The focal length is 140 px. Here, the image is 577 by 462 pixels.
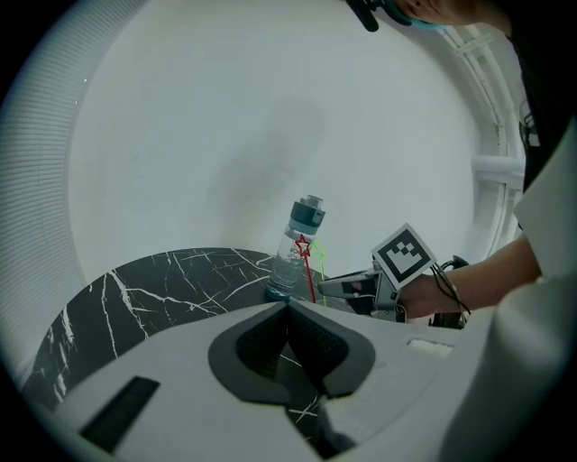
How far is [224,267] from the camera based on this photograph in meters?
0.376

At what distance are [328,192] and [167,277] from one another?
25.20 inches

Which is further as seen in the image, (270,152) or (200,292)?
(270,152)

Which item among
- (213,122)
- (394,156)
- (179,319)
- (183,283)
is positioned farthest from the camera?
(394,156)

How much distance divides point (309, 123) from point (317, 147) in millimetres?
114

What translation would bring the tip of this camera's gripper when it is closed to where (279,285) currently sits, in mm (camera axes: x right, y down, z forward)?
(-28, 74, 199)

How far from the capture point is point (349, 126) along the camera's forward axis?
50.6cm

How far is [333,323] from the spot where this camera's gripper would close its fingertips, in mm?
48

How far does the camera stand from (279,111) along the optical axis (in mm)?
458

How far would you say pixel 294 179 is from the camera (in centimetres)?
55.5

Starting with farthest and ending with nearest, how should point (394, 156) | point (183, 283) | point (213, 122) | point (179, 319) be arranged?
point (394, 156) → point (213, 122) → point (183, 283) → point (179, 319)

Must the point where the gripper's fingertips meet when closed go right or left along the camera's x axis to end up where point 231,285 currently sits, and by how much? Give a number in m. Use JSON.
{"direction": "left", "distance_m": 0.151}

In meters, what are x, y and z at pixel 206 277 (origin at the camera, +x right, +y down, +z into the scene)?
(-0.207, 0.118, 0.311)

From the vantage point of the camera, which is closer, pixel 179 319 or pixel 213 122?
pixel 179 319

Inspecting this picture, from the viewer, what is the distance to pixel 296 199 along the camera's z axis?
0.580 metres

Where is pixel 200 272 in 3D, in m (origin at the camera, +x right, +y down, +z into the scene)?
(-0.231, 0.107, 0.319)

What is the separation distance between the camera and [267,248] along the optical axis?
2.008ft

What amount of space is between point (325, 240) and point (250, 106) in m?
0.679

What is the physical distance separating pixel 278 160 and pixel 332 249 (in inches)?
19.02

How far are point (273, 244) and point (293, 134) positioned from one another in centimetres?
48.3

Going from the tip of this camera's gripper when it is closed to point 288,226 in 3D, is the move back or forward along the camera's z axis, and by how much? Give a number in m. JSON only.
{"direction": "forward", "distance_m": 0.180}

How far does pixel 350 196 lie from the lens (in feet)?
1.955

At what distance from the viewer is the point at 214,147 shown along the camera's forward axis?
458 mm

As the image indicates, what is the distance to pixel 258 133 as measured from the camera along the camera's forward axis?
0.476 m

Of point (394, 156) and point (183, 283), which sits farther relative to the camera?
point (394, 156)

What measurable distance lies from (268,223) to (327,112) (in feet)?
1.877

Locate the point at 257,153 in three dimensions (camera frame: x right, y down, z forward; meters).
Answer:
(-0.122, -0.316, 0.501)
